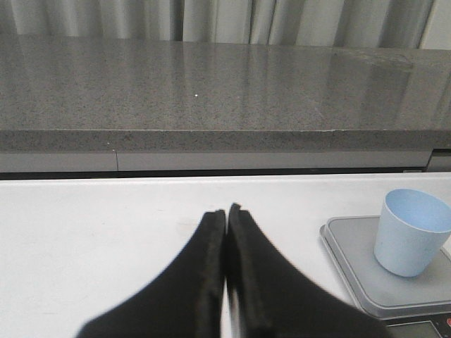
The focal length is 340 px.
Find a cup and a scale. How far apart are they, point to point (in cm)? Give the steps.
Cup: pixel (414, 230), depth ≈ 36.4 cm
Scale: pixel (412, 304), depth ≈ 37.6 cm
Difference across the image ≈ 8.3 cm
Depth difference = 37.6 - 36.4 = 1.2 cm
Distance = √(difference across the image² + depth difference²) = √(8.3² + 1.2²) = 8.4 cm
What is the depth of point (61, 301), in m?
0.396
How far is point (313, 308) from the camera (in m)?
0.064
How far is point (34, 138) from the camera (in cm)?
55.1
